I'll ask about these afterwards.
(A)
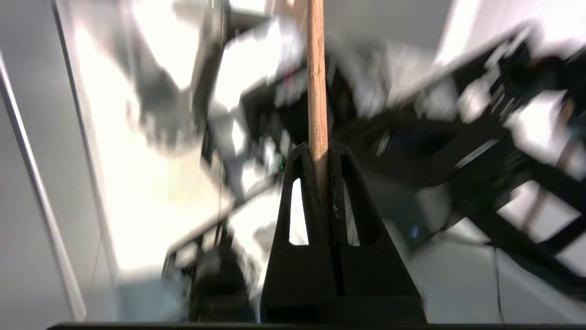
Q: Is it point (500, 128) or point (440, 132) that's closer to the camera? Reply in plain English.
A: Should be point (500, 128).
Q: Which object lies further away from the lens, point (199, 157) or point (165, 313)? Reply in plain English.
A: I'd go with point (165, 313).
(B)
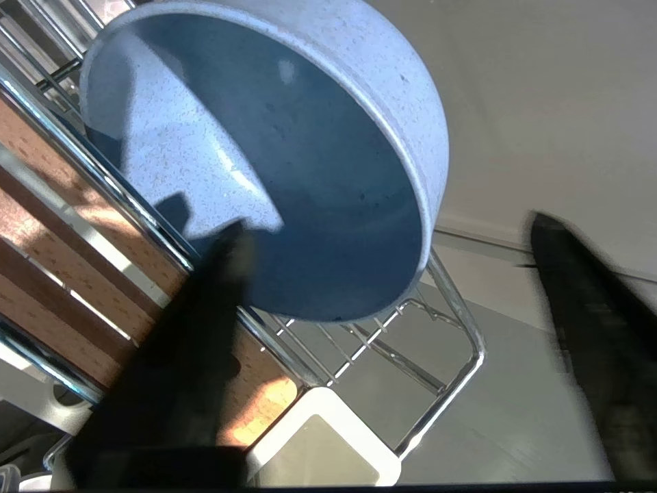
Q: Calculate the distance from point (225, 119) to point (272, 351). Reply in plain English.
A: approx 9.3 centimeters
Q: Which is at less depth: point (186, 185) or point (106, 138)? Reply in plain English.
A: That would be point (106, 138).
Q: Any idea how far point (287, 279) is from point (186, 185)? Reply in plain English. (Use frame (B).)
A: Roughly 5.5 centimeters in a straight line.
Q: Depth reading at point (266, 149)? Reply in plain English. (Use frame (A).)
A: I'd estimate 81.2 centimeters.
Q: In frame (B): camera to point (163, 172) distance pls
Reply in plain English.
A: About 17.3 centimeters from the camera.
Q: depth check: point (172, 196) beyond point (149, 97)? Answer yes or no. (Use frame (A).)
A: yes
